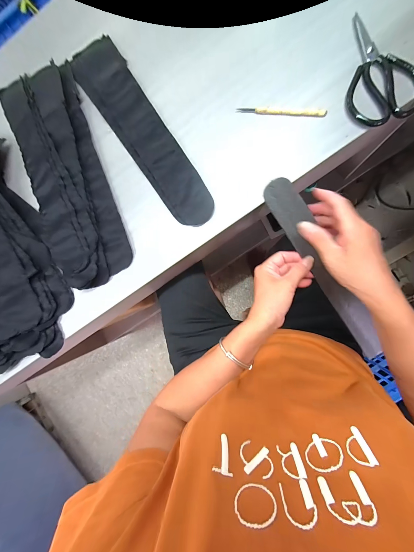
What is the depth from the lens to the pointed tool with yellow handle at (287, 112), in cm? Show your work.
Opposite edges: (236, 111), (326, 114)
Physical size across the view ~ 15.3 cm
Size in the image = sqrt((326 - 236)**2 + (114 - 111)**2) = 90 px
Focal length ~ 220 px
Distance = focal length * physical size / size in the image = 220 * 15.3 / 90 = 37.4 cm
